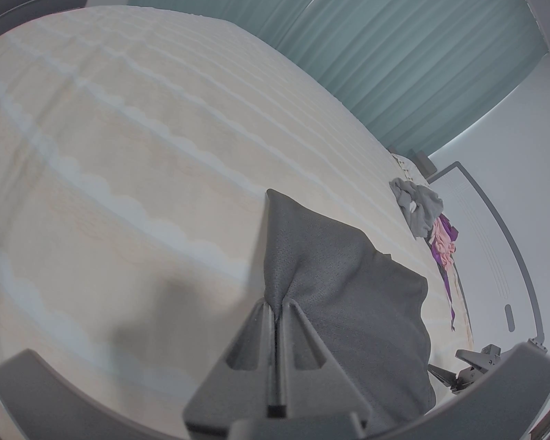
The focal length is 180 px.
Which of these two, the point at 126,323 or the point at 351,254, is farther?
the point at 351,254

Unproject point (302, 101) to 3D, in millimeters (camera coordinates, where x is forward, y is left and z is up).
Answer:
(417, -75, 315)

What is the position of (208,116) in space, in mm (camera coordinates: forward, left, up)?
(173, 74, 114)

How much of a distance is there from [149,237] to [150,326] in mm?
50

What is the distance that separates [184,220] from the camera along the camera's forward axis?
0.11 m

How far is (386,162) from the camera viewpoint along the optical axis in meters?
0.78

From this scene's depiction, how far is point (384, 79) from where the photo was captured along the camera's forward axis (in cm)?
101.3

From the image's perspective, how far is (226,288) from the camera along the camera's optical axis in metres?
0.11

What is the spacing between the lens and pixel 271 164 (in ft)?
0.65

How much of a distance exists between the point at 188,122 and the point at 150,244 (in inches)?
4.97

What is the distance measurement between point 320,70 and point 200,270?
5.208 ft

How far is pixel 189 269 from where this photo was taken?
0.10 metres

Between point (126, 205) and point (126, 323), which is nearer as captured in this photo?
point (126, 323)

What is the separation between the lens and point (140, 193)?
0.329 feet

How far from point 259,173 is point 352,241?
0.12 m

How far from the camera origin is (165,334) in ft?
0.25

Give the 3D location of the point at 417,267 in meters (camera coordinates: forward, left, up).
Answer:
(0.360, -0.346, -0.119)

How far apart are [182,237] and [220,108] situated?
0.17m

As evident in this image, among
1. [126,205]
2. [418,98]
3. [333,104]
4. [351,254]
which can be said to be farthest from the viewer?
[418,98]

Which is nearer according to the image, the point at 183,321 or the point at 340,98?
the point at 183,321

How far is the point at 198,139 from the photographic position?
0.495 ft

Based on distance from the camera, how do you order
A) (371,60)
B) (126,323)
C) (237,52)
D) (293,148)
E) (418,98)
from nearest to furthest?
(126,323)
(293,148)
(237,52)
(371,60)
(418,98)

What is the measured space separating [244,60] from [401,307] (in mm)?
603
